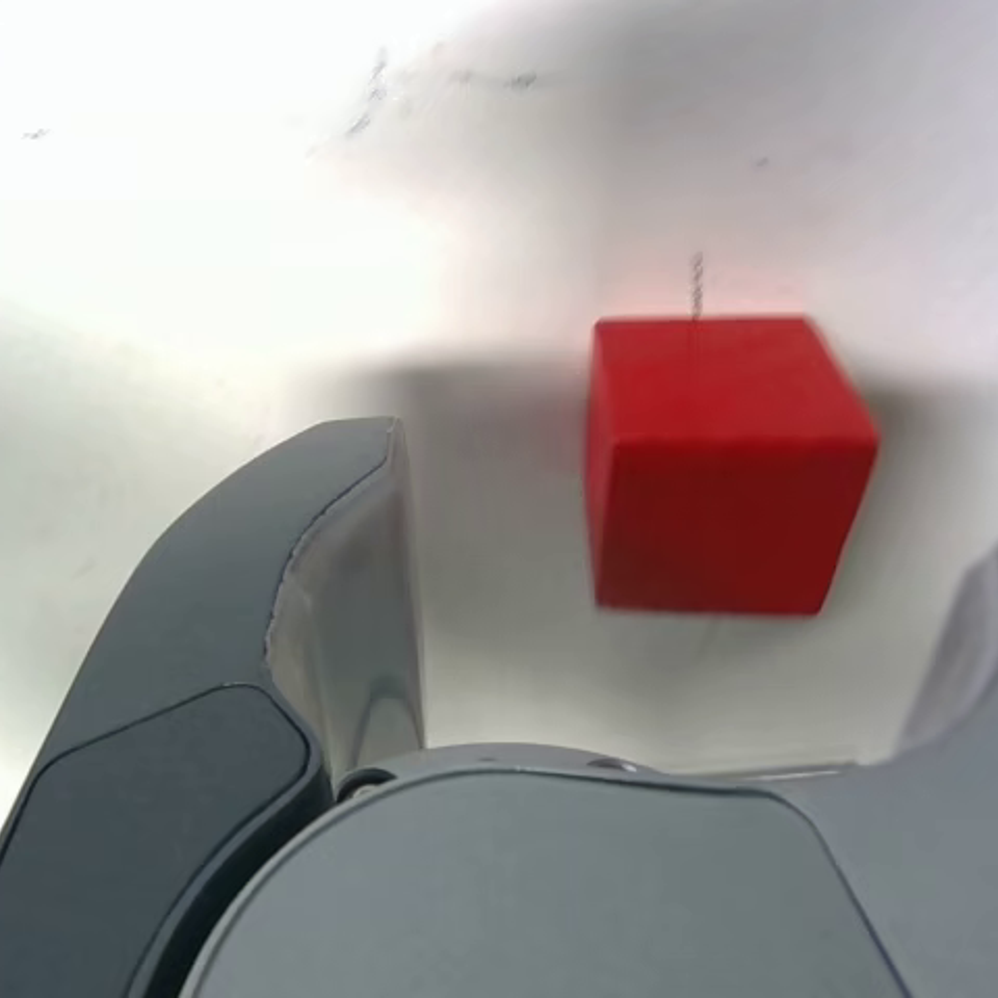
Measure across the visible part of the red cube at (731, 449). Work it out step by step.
Physical size ≈ 5.2 cm
Edges: (731, 319), (731, 610)
Size in the image = 610 − 319 = 291 px
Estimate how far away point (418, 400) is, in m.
0.17
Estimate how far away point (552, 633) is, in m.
0.21
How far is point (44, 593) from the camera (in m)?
0.23
